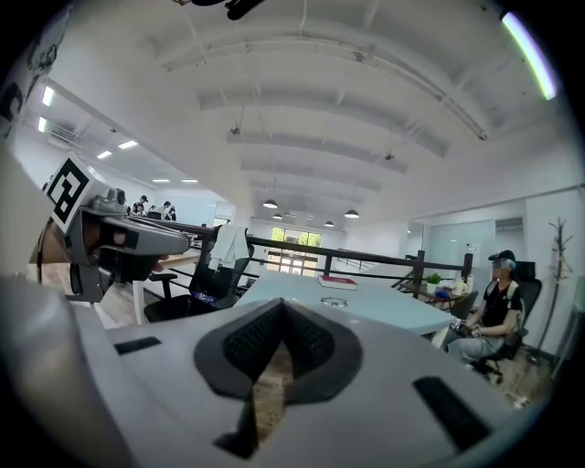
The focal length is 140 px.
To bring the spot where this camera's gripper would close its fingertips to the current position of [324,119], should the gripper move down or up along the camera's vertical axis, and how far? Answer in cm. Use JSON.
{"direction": "up", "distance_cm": 252.3}

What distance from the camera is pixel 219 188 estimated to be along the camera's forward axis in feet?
13.797

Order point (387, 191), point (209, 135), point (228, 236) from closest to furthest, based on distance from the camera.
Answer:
1. point (228, 236)
2. point (209, 135)
3. point (387, 191)

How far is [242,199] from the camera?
5599mm

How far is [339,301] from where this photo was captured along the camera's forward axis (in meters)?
0.729

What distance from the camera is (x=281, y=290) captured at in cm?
80.0

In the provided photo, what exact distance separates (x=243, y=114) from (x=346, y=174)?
11.968 feet

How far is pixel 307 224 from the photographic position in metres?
6.757

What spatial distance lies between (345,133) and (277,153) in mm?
2005

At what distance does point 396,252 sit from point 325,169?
12.209ft

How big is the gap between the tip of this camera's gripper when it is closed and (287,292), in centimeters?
73.2

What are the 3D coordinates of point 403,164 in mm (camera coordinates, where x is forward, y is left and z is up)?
(3181, -3513, 2084)

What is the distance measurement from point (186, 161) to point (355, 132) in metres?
3.990

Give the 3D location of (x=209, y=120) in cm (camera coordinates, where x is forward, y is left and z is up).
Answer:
(237.4, 177.1, 257.8)

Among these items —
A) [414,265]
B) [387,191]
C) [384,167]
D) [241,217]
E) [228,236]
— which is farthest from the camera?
[241,217]

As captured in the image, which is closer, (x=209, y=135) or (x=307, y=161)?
(x=209, y=135)

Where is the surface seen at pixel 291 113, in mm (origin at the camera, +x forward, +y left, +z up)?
(2398, -80, 2540)

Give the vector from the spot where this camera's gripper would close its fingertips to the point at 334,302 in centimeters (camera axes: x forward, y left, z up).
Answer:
(60.4, -27.1, -33.9)

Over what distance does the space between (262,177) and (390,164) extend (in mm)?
4426

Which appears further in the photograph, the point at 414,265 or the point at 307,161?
the point at 307,161

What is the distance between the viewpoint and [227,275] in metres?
1.047

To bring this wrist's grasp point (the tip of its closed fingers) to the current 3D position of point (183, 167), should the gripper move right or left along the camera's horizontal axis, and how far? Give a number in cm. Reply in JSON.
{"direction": "left", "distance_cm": 240.6}

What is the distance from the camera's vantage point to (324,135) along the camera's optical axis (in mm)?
2993

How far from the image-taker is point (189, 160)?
2.624 metres

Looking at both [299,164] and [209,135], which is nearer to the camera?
[209,135]

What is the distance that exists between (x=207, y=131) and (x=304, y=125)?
233.3 centimetres

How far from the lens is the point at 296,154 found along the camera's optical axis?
3.837 m
